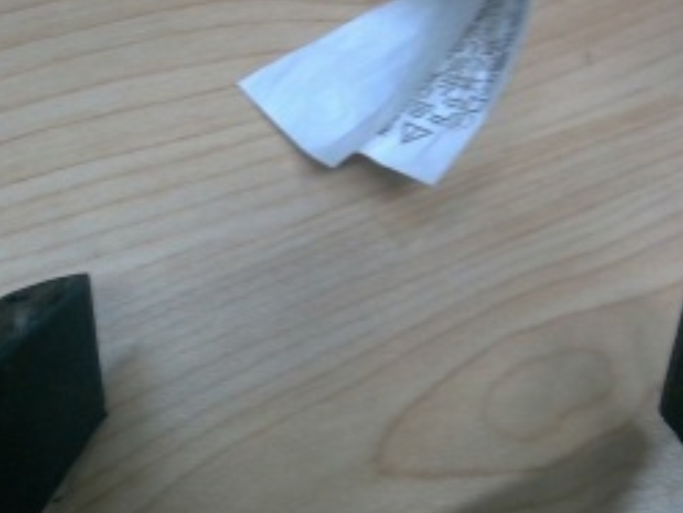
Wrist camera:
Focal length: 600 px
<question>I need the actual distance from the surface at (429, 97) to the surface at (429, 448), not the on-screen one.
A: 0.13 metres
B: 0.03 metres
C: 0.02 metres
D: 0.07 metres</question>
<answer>D</answer>
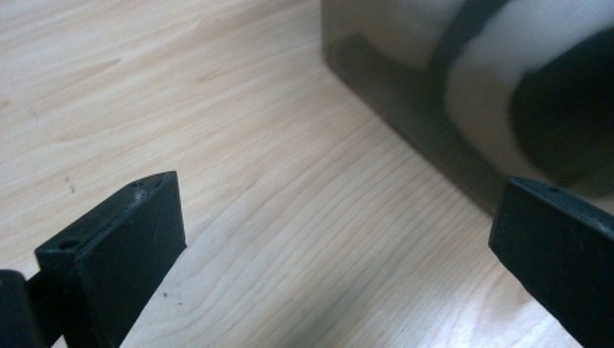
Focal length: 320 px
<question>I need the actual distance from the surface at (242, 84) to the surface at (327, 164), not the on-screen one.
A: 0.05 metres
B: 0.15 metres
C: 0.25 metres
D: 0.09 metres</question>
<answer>D</answer>
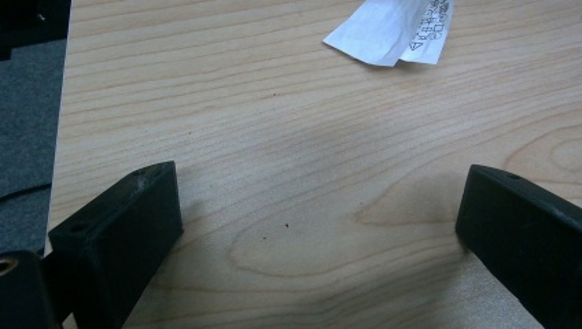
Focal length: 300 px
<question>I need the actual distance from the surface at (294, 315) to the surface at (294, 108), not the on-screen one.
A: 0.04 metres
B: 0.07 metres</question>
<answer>B</answer>
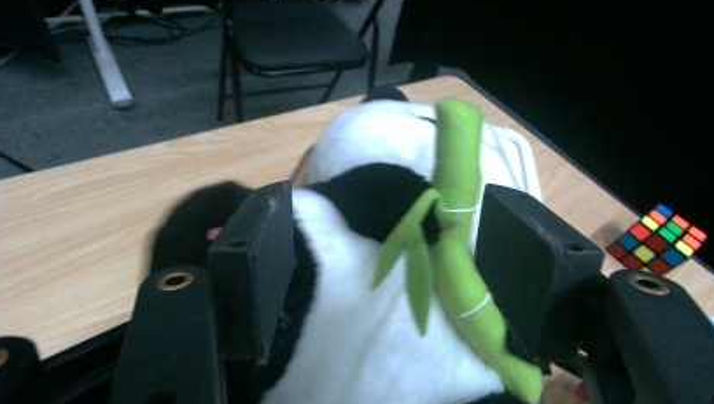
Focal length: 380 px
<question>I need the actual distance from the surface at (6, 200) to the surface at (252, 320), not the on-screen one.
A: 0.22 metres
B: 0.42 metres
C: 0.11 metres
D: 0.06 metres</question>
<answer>B</answer>
